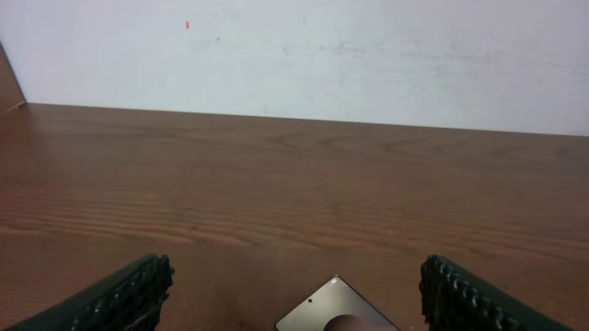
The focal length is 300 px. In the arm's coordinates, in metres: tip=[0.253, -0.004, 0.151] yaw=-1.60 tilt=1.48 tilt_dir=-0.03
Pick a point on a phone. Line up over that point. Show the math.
Phone: pixel (336, 300)
Where the gripper would land: below the image
Error right in the image ≈ 0.044 m
Error up in the image ≈ 0.095 m
Image right, in the arm's axes = (cos(yaw), sin(yaw)) = (cos(-1.60), sin(-1.60)) = (-0.029, -1.000)
Image up, in the arm's axes = (-sin(yaw), cos(yaw)) = (1.000, -0.029)
Move = error right × image right + error up × image up = 0.044 × (-0.029, -1.000) + 0.095 × (1.000, -0.029) = (0.094, -0.047) m
Goal = tip + move = (0.253, -0.004) + (0.094, -0.047) = (0.347, -0.051) m
Length of the move = √(0.094² + (-0.047)²) = 0.105 m
Already lined up (within 0.02 m)? 0.105 ≥ 0.02, so no
